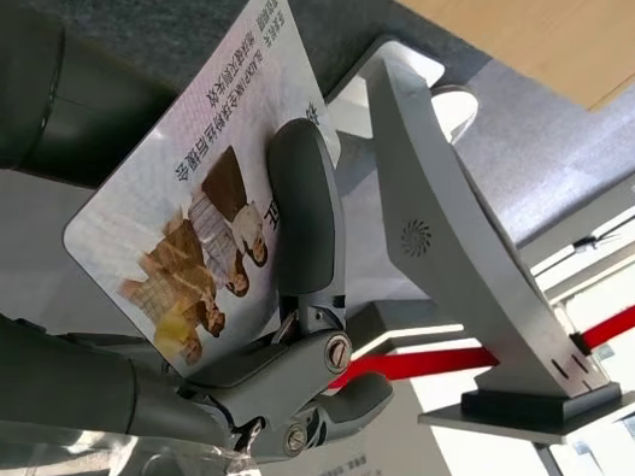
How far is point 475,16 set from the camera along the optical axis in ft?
1.230

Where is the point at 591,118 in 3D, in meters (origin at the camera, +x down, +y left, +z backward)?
(-0.493, -1.131, -2.205)

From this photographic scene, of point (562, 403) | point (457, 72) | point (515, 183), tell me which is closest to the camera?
point (562, 403)

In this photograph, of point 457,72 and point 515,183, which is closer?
point 457,72

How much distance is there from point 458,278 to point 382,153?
15.73 inches

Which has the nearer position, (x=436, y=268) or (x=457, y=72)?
(x=436, y=268)

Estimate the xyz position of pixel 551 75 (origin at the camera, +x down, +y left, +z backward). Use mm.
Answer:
(-144, -206, -471)

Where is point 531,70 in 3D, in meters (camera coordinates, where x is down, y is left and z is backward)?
(-0.143, -0.183, -0.454)

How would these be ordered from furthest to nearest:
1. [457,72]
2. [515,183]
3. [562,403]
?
[515,183]
[457,72]
[562,403]

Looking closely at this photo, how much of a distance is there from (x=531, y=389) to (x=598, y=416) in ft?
0.403

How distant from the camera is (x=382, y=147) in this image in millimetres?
1384

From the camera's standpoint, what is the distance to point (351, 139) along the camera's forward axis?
172.1cm

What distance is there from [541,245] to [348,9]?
2.384m

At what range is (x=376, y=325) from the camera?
9.943ft

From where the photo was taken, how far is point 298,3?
4.004ft

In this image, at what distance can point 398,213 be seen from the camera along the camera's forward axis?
4.383ft

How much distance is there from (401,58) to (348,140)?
35.0cm

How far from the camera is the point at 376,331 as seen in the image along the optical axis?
3.011 meters

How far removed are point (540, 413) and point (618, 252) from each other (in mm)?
2679

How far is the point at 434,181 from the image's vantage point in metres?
1.283

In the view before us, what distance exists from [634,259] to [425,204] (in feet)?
8.300

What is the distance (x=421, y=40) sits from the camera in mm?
1467
